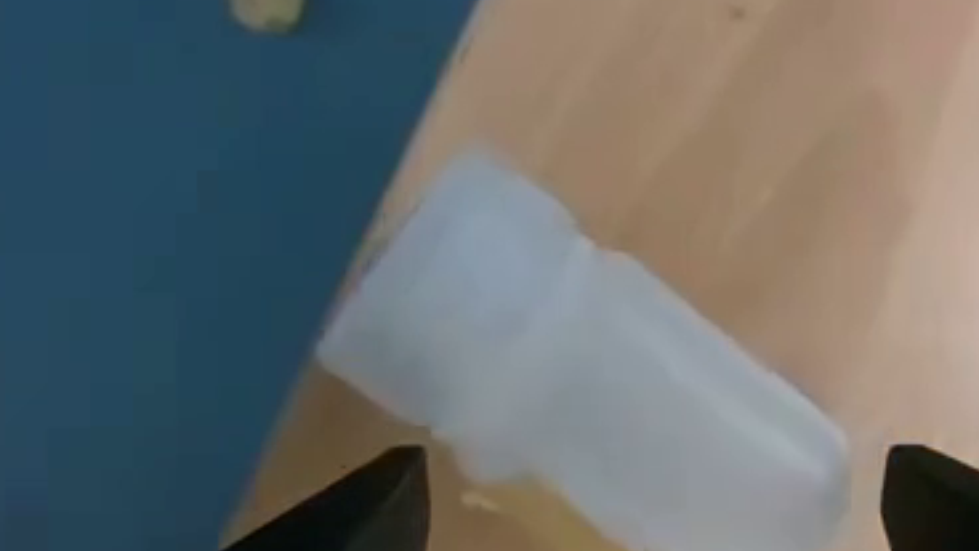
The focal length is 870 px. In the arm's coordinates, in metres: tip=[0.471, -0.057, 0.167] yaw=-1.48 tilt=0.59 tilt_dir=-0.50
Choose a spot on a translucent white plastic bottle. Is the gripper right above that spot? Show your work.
Translucent white plastic bottle: at (589, 392)
Spot straight below the gripper: (679, 488)
Gap right in the image ≈ -0.013 m
Gap up in the image ≈ 0.011 m
Image right, in the arm's axes = (cos(yaw), sin(yaw)) = (cos(-1.48), sin(-1.48)) = (0.091, -0.996)
Image up, in the arm's axes = (-sin(yaw), cos(yaw)) = (0.996, 0.091)
Move = gap right × image right + gap up × image up = -0.013 × (0.091, -0.996) + 0.011 × (0.996, 0.091) = (0.010, 0.014) m
New position = tip + move = (0.471, -0.057) + (0.010, 0.014) = (0.481, -0.043) m
Distance to move = √(0.010² + 0.014²) = 0.017 m
Lined up (within 0.02 m)? 0.017 < 0.02, so yes
